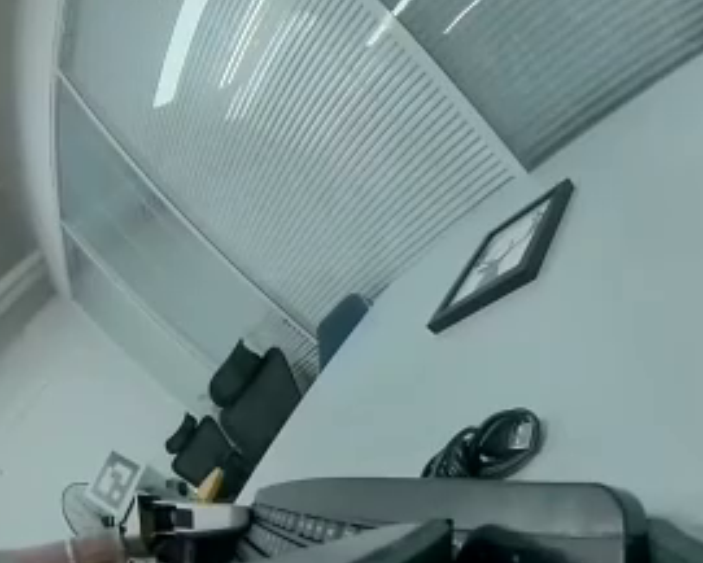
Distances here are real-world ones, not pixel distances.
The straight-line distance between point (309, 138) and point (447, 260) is 58.1 cm.
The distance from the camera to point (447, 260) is 70.0 cm.
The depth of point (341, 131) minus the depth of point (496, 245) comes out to 55.5 cm.
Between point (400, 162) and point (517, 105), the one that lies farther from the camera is point (400, 162).
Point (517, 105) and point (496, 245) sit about 44.1 cm from each other.
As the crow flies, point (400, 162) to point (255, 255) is 74.3 cm.
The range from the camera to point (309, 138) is 107.9 cm.
